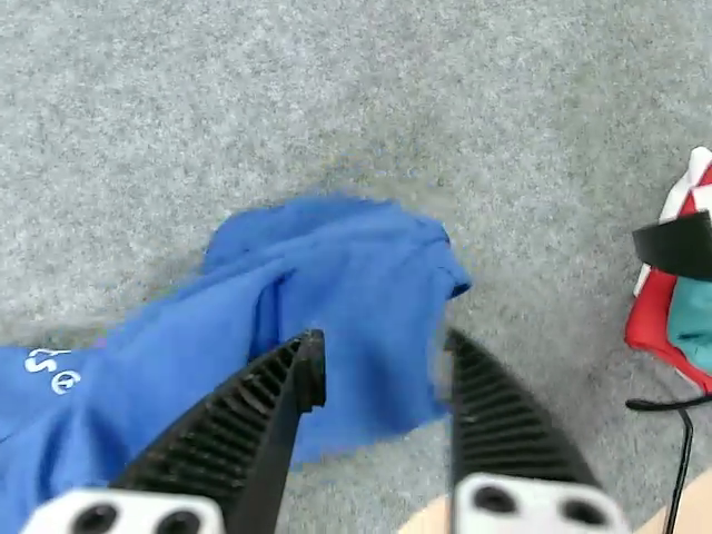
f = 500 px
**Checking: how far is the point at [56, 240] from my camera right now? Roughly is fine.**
Approx. 30 cm

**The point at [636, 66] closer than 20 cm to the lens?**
Nope

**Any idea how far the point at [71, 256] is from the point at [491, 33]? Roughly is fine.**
Approx. 31 cm

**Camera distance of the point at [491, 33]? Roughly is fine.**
Approx. 35 cm

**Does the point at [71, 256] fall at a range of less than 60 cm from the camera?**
Yep

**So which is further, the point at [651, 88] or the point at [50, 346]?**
The point at [651, 88]

